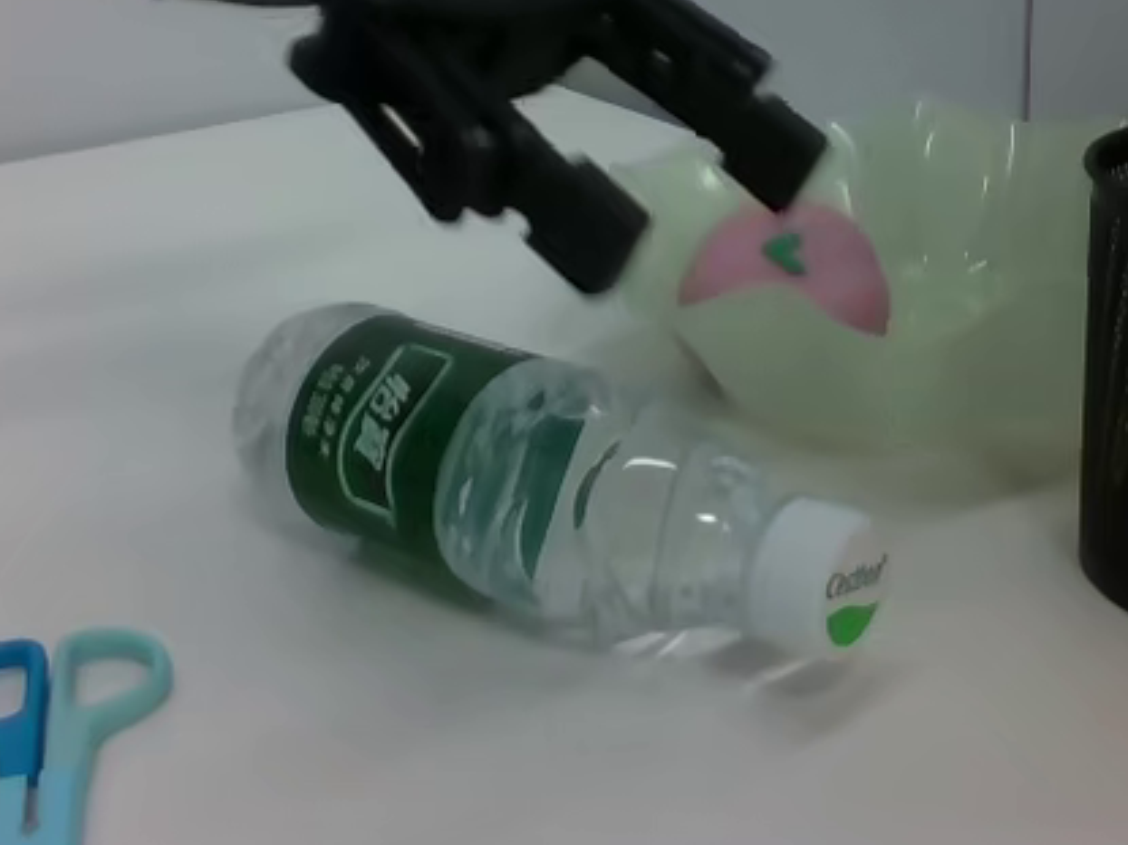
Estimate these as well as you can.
If a robot misplaced the bottle near (544, 490) onto the scissors's location, which direction in the image fixes it, left or right?
right

Sweeping a vertical line from the image's left edge toward its right, would it reach the scissors before the bottle near (544, 490)?
yes

